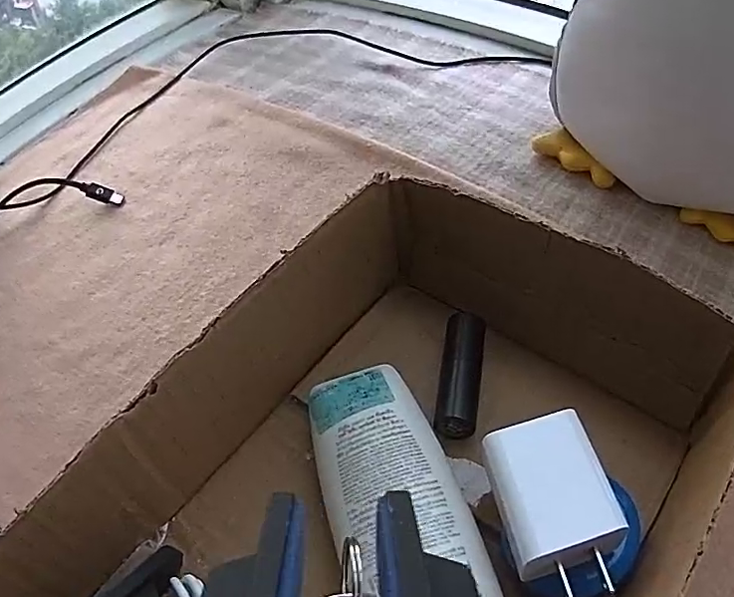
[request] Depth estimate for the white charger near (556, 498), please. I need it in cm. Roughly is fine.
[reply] I'd estimate 18 cm.
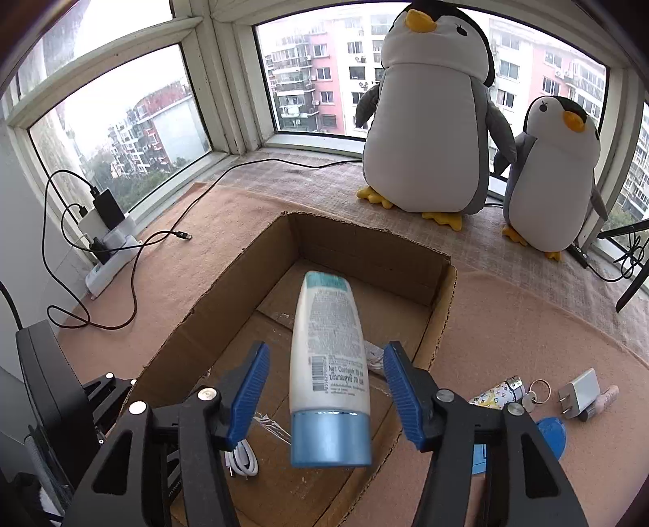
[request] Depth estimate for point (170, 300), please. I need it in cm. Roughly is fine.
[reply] I'd estimate 27 cm.
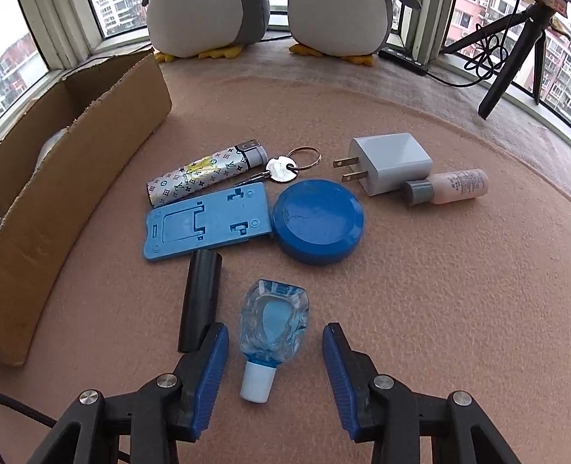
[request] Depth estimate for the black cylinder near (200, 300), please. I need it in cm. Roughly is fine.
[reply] I'd estimate 12 cm.
